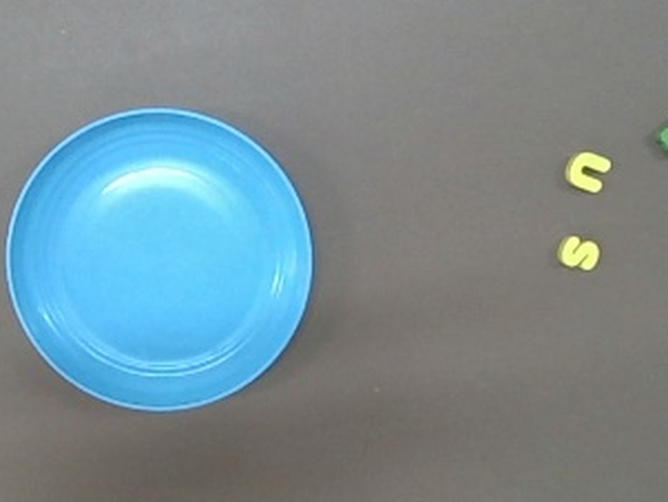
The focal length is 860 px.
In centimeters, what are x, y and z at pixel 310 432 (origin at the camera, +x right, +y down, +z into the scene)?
(-1.7, 12.6, 59.8)

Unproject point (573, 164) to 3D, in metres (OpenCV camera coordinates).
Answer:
(0.156, -0.057, 0.594)

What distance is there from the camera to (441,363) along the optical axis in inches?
23.77

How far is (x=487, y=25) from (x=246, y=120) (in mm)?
168

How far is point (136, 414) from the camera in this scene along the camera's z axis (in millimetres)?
579

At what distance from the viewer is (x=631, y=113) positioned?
59.9 centimetres

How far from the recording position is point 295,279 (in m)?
0.562

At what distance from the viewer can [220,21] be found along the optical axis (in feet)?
1.814

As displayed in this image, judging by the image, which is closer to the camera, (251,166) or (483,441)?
(251,166)

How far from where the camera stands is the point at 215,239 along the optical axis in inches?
22.23

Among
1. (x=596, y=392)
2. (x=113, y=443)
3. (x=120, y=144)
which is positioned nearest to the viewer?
(x=120, y=144)

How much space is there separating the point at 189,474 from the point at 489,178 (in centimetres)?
28.8

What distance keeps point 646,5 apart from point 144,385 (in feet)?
1.350

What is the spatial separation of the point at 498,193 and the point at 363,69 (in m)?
0.122

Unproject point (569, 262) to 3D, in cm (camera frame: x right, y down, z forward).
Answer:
(15.6, 0.8, 60.4)

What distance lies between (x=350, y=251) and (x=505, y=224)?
10.5cm

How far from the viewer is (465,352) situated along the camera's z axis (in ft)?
1.986

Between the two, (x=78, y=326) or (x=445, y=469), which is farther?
(x=445, y=469)

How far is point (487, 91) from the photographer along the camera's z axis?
58.3 cm

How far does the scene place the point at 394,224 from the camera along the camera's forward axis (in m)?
0.587

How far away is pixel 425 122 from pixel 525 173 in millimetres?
75

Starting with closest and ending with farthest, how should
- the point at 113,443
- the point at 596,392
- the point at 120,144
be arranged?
the point at 120,144, the point at 113,443, the point at 596,392

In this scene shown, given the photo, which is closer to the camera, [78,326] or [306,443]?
[78,326]
